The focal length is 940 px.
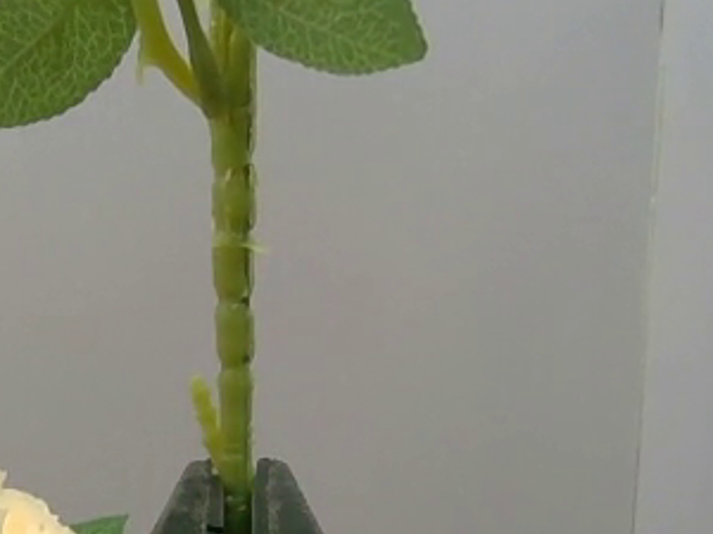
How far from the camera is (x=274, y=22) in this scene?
121mm

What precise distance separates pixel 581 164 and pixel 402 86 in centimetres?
11.6

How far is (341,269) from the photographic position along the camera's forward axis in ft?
1.79

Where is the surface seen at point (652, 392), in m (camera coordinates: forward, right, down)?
(0.579, 0.176, 0.077)

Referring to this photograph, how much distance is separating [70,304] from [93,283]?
0.02 m

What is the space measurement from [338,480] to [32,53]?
452mm

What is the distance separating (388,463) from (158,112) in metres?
0.24

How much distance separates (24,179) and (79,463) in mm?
163

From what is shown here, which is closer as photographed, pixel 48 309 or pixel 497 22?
pixel 48 309

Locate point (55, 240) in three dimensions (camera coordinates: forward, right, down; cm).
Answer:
(50.7, -16.7, -1.5)

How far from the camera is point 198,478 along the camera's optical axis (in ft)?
0.43

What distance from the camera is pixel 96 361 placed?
1.683ft

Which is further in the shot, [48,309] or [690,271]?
[690,271]

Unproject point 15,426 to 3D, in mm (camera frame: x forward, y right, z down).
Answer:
(503, -192, 89)

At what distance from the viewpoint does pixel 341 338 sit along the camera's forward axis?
54.6cm

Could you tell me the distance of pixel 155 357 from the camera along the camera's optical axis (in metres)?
0.52

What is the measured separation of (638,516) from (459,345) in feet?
0.52

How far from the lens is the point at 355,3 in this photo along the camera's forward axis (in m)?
0.12

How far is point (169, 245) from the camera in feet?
1.71

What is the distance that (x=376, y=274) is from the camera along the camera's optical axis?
1.804ft

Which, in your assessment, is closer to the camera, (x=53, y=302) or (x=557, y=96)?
(x=53, y=302)
